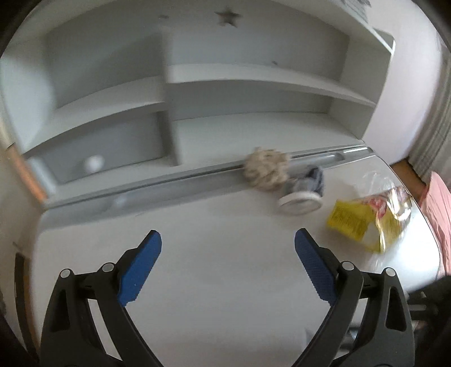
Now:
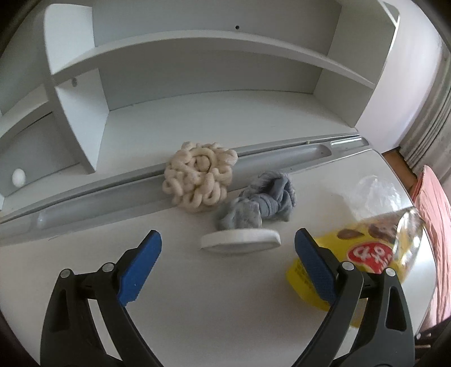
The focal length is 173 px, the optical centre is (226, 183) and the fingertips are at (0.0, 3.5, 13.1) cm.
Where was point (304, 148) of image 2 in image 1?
[325, 155]
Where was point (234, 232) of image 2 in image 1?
[300, 192]
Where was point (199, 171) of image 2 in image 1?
[273, 163]
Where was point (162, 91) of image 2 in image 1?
[219, 109]
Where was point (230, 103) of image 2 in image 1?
[271, 122]
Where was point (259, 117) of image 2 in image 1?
[292, 133]
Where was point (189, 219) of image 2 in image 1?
[263, 194]
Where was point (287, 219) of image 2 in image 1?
[321, 195]
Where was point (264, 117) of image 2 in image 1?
[296, 133]
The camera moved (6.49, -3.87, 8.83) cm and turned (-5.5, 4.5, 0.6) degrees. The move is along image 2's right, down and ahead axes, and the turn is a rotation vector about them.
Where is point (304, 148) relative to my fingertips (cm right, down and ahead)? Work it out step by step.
Match in image 1: (325, 155)
Lens distortion: too large to triangulate
Depth ≈ 22.6 cm
Right of the camera ≈ 11.0 cm
Down from the camera ≈ -4.9 cm
Offset = (right, down, depth) − fingertips = (11.0, -4.9, 22.6) − (0.0, 3.5, 13.1) = (11.0, -8.4, 9.5) cm
Is that point where the fingertips would close? no
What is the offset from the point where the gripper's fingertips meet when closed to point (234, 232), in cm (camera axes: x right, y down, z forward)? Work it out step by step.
Match in image 1: (300, 192)
Lens distortion: small
Corrected for the turn = (300, 192) rotated by (5.5, -4.5, -0.6) degrees = (284, 175)
Shift in y = 175 − 232 = -57 px
Pixels from centre = 175 − 183 = -8 px
Depth = (focal length × move down − pixels from centre × move ahead) / shift = (173 × (-3.87) − (-8) × 8.83) / (-57) = (-669.51 − (-70.64)) / (-57) = -598.87 / (-57) = 10.5 cm
Right of the camera = (x − centre x) × depth / focal length = (234 − 226) × 10.5 / 173 = 0.5 cm
Down from the camera = (y − centre y) × depth / focal length = (232 − 183) × 10.5 / 173 = 3.0 cm
Offset = (right, down, depth) − fingertips = (0.5, 3.0, 10.5) − (0.0, 3.5, 13.1) = (0.5, -0.5, -2.6) cm
Is that point where the fingertips would close? maybe
